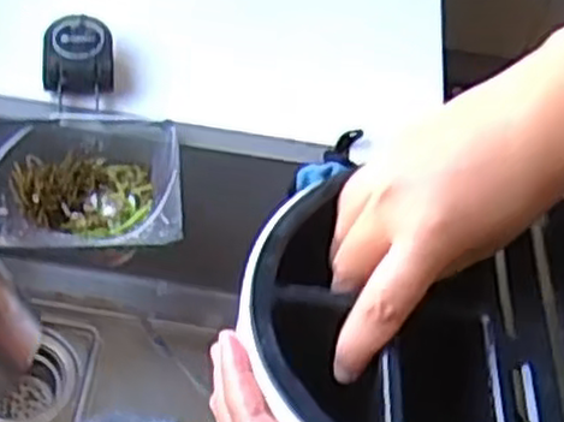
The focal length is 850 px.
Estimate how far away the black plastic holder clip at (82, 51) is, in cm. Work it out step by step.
Edge pixels: (79, 15), (79, 97)
Actual size ≈ 7.1 cm
Size in pixels = 97 - 15 = 82 px
Distance = focal length · actual size / size in pixels = 850 · 7.1 / 82 = 73.6 cm
